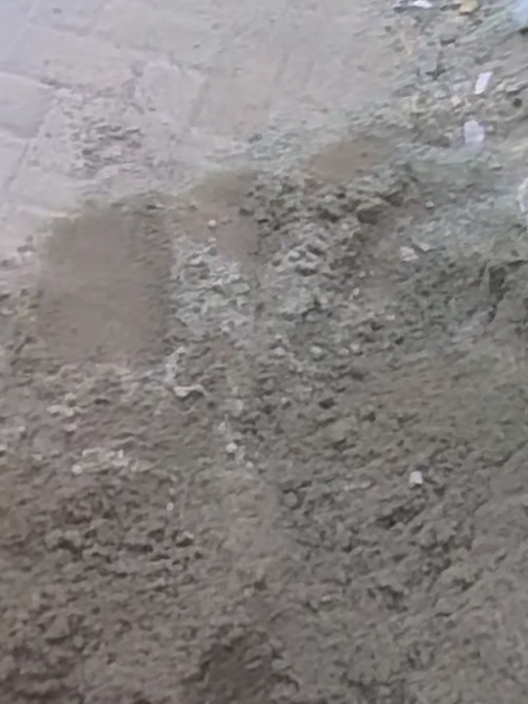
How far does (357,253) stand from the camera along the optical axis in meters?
1.274

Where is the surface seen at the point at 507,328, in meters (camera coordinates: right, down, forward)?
(0.292, -0.028, 1.082)

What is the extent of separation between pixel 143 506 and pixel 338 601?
0.266 metres

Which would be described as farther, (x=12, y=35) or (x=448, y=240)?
(x=12, y=35)

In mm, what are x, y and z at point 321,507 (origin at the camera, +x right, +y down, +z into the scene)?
(68, 179, 1084)

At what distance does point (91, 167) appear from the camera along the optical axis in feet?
4.325

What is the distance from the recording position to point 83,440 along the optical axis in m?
1.171

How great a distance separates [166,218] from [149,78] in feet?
0.750

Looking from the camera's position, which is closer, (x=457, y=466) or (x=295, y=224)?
(x=457, y=466)

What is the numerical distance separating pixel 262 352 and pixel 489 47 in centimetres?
60.4

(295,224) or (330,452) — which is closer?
(330,452)

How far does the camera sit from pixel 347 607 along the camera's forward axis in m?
1.017

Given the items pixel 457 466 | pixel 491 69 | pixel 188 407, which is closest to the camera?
pixel 457 466

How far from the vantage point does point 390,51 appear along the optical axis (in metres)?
1.401

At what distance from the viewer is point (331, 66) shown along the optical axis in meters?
1.385

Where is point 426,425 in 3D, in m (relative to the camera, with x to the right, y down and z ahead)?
(0.192, 0.085, 1.083)

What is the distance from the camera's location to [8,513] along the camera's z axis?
1.098 metres

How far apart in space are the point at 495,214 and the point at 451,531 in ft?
1.585

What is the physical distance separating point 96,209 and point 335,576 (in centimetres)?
60.6

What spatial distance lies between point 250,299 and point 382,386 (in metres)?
0.214

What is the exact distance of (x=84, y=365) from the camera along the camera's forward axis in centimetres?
121.6

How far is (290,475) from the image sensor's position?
112.0 centimetres

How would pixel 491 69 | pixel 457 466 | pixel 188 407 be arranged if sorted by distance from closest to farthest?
pixel 457 466 < pixel 188 407 < pixel 491 69
